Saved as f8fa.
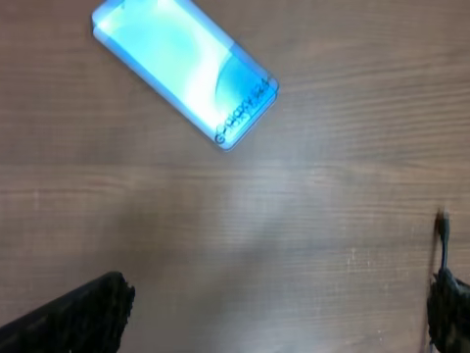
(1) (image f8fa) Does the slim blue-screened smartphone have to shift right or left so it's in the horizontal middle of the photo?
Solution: right
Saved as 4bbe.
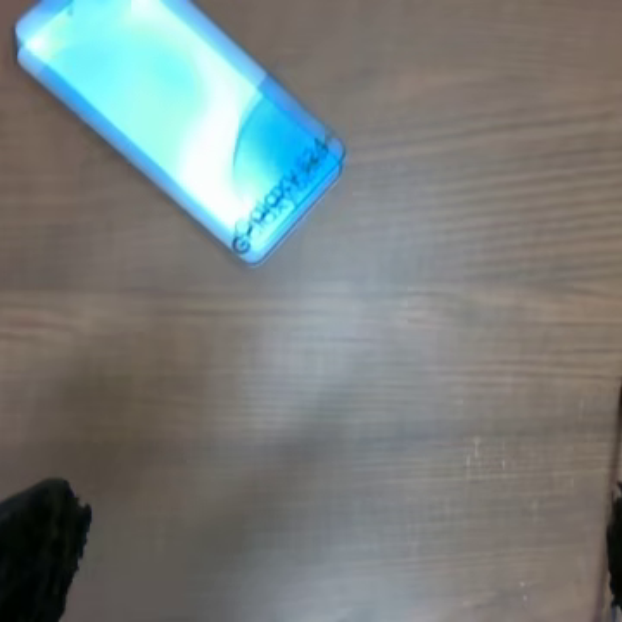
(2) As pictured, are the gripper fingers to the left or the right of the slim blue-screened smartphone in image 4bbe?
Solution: right
